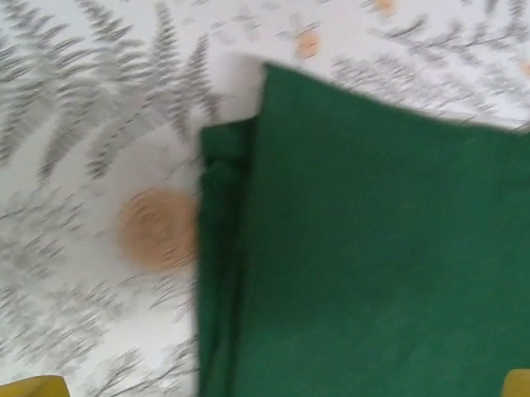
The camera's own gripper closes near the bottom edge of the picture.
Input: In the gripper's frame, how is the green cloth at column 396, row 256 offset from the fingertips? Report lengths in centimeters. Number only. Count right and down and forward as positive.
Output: [5.8, 3.5, 12.5]
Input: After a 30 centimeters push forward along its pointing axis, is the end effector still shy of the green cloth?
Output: Nope
